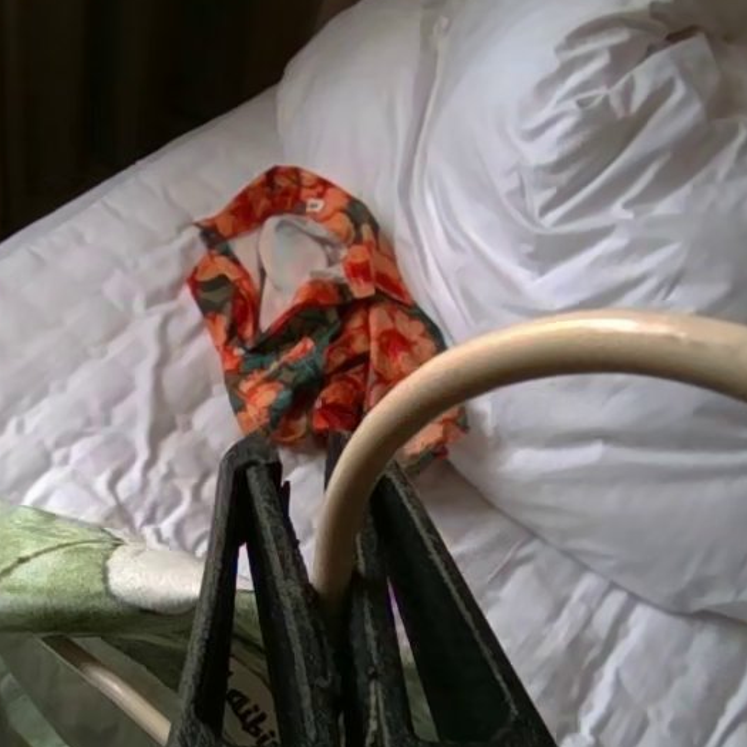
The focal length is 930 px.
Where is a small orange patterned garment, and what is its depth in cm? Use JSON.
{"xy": [309, 322], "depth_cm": 97.4}
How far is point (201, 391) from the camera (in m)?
1.03
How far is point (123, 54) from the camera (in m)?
1.88
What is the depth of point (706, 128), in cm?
88.4
